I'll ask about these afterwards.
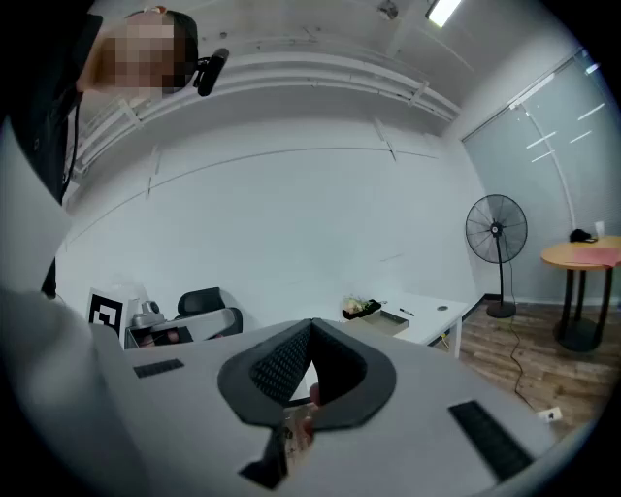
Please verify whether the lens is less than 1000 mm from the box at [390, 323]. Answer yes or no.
Yes
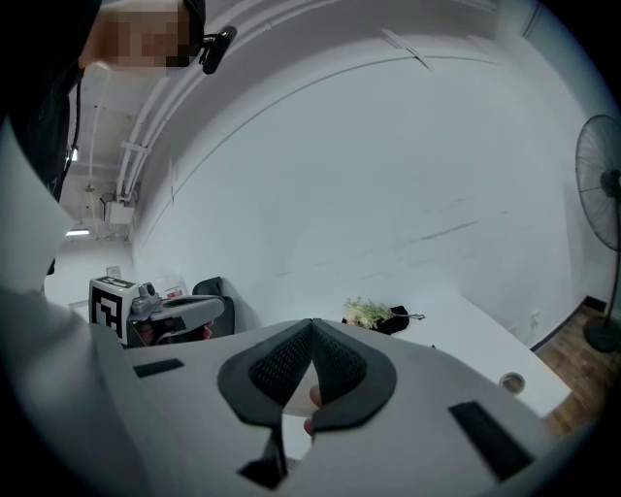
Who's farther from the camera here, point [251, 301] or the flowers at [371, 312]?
point [251, 301]
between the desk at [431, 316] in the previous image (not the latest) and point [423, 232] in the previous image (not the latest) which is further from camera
point [423, 232] in the previous image (not the latest)
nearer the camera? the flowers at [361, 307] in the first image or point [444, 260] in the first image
flowers at [361, 307] in the first image
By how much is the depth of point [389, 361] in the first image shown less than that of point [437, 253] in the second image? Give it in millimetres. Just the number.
480
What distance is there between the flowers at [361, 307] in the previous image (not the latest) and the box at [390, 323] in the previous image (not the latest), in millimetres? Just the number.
256
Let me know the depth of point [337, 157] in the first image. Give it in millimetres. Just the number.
1223
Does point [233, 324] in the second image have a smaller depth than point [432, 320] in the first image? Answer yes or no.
No
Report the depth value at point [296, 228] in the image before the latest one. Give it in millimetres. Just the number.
1085
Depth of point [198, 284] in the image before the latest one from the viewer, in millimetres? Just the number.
932
